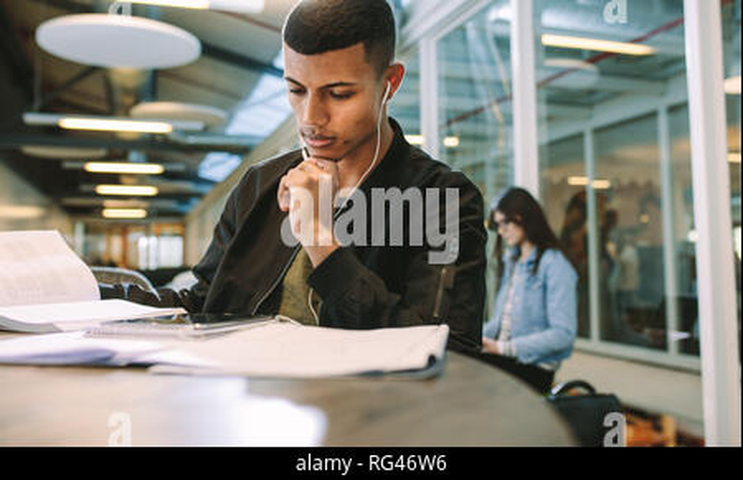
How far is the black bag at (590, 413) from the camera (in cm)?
116.5
